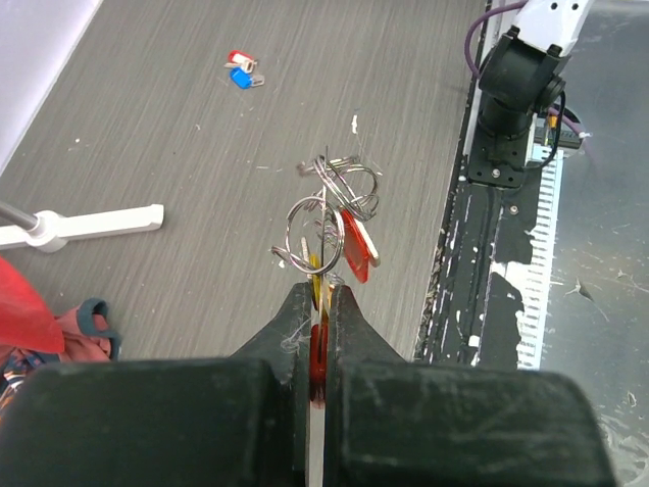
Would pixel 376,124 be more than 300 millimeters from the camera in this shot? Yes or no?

yes

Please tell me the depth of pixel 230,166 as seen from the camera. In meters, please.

Somewhere near 0.595 meters.

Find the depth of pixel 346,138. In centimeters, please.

Close to 58.6 centimeters.

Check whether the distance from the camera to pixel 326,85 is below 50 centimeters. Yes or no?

no

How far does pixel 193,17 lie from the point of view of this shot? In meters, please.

Somewhere near 0.716 meters.

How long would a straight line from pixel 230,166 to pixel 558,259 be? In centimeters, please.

I'd say 46.0 centimeters.

